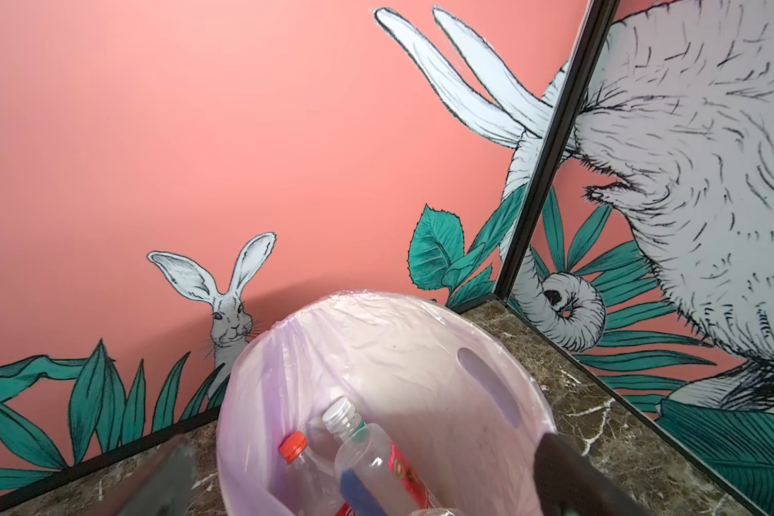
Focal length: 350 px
Gripper needs to go left or right to reach the red-capped bottle seen at (303, 468)?

Left

How far to go forward till I'm level with the lilac liner seen at (413, 362)?

About 25.9 centimeters

How far is the fingertip position from the white-capped bottle seen at (372, 464)?

About 30.4 centimeters

The lilac liner seen at (413, 362) sideways from the fingers: how far?

Right: 6.7 centimeters

If the hand keeps moving straight where it points, how far until the fingertips are level with the red-capped bottle seen at (303, 468)?

About 19.6 centimeters

how much up/down does the arm need to go, in the gripper's frame, to face the red-capped bottle seen at (303, 468) straight on

Down: 30.2 centimeters

